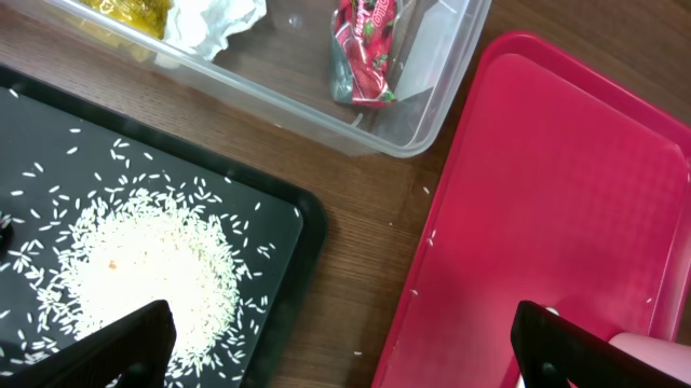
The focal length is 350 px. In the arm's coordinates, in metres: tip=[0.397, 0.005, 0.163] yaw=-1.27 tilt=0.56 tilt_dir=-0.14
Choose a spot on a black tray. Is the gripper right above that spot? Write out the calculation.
Black tray: at (293, 231)
Where the gripper would land: (285, 249)
Offset right in the picture ≈ 0.005 m
Offset up in the picture ≈ 0.013 m
Picture right, in the arm's axes = (cos(yaw), sin(yaw)) = (cos(-1.27), sin(-1.27)) = (0.296, -0.955)
Picture up, in the arm's axes = (-sin(yaw), cos(yaw)) = (0.955, 0.296)
Move = offset right * picture right + offset up * picture up = 0.005 * (0.296, -0.955) + 0.013 * (0.955, 0.296) = (0.014, -0.001) m
Goal = tip + move = (0.397, 0.005) + (0.014, -0.001) = (0.411, 0.004) m
Length of the move = sqrt(0.014^2 + (-0.001)^2) = 0.014 m
Lined up (within 0.02 m)? 0.014 < 0.02, so yes
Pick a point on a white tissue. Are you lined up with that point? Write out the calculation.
White tissue: at (217, 21)
Where the gripper would land: (285, 249)
Offset right in the picture ≈ -0.049 m
Offset up in the picture ≈ 0.149 m
Picture right, in the arm's axes = (cos(yaw), sin(yaw)) = (cos(-1.27), sin(-1.27)) = (0.296, -0.955)
Picture up, in the arm's axes = (-sin(yaw), cos(yaw)) = (0.955, 0.296)
Move = offset right * picture right + offset up * picture up = -0.049 * (0.296, -0.955) + 0.149 * (0.955, 0.296) = (0.128, 0.091) m
Goal = tip + move = (0.397, 0.005) + (0.128, 0.091) = (0.525, 0.096) m
Length of the move = sqrt(0.128^2 + 0.091^2) = 0.157 m
Lined up (within 0.02 m)? 0.157 >= 0.02, so no
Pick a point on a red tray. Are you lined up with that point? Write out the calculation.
Red tray: at (561, 194)
Where the gripper would land: (285, 249)
Offset right in the picture ≈ 0.257 m
Offset up in the picture ≈ 0.047 m
Picture right, in the arm's axes = (cos(yaw), sin(yaw)) = (cos(-1.27), sin(-1.27)) = (0.296, -0.955)
Picture up, in the arm's axes = (-sin(yaw), cos(yaw)) = (0.955, 0.296)
Move = offset right * picture right + offset up * picture up = 0.257 * (0.296, -0.955) + 0.047 * (0.955, 0.296) = (0.121, -0.232) m
Goal = tip + move = (0.397, 0.005) + (0.121, -0.232) = (0.518, -0.227) m
Length of the move = sqrt(0.121^2 + (-0.232)^2) = 0.262 m
Lined up (within 0.02 m)? 0.262 >= 0.02, so no
